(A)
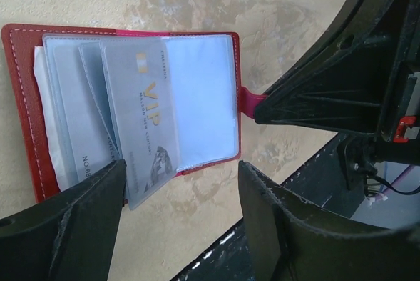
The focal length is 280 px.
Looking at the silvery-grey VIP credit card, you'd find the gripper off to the right in this shot.
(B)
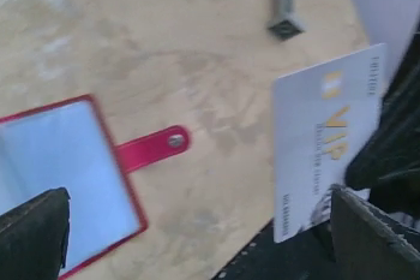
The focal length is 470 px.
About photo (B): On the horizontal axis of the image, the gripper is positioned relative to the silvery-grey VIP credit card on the left.
